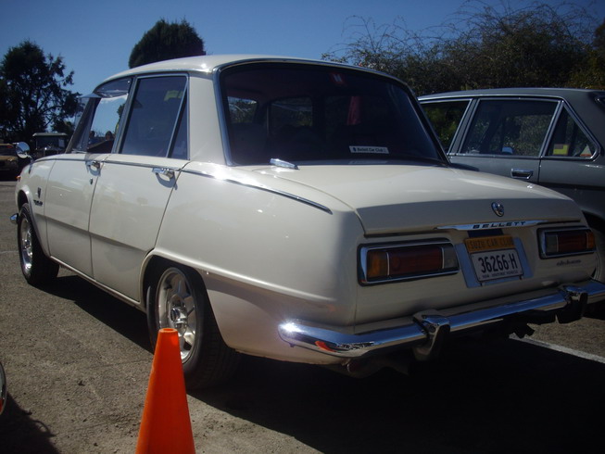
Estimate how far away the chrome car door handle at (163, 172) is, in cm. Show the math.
Edge pixels: (151, 170), (175, 175)
Physical size ≈ 8.8 cm
Apparent size = √((175 − 151)² + (175 − 170)²) = 25 px
Focal length ≈ 650 px
Distance from the camera = focal length × physical size ÷ apparent size = 650 × 8.8 ÷ 25 = 228.8 cm
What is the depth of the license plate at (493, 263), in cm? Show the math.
Edge pixels: (459, 263), (524, 252)
Physical size ≈ 21.7 cm
Apparent size = √((524 − 459)² + (263 − 252)²) = 66 px
Distance from the camera = focal length × physical size ÷ apparent size = 650 × 21.7 ÷ 66 = 213.7 cm
